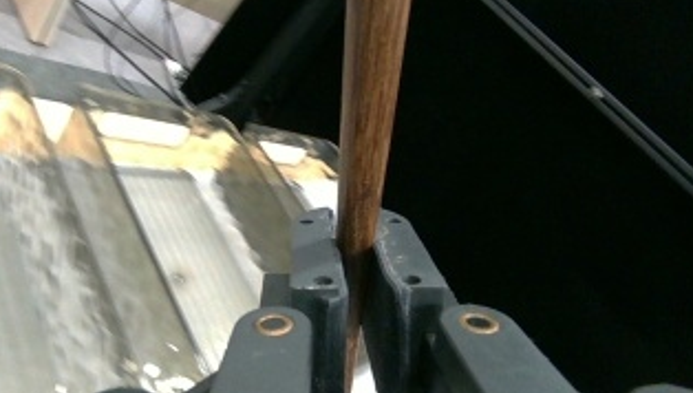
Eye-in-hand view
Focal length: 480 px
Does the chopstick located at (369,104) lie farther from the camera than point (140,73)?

Nope.

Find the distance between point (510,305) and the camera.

1.26 m.

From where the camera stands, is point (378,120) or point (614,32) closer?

Point (378,120).

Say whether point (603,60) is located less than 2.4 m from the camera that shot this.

Yep.

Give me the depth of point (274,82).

1.51 m.

